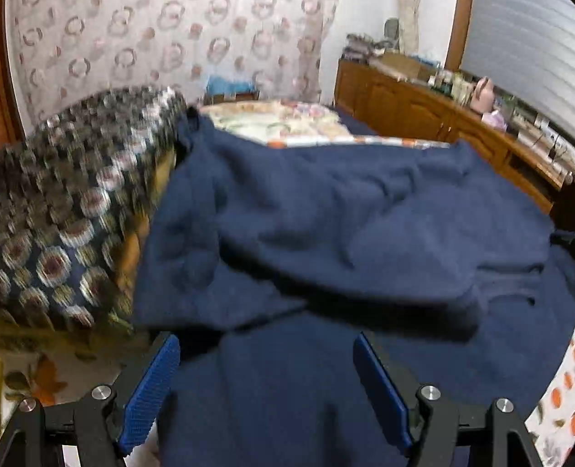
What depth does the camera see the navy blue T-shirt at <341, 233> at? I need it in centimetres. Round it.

It's roughly 19 cm from the lens.

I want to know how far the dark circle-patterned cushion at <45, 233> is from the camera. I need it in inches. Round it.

Estimated at 4 in.

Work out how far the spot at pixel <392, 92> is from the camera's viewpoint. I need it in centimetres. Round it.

Roughly 148 cm.

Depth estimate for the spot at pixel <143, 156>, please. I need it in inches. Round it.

Approximately 6 in.

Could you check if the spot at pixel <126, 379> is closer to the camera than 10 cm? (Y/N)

Y

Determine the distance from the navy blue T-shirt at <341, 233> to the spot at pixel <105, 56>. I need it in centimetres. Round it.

Approximately 183 cm.

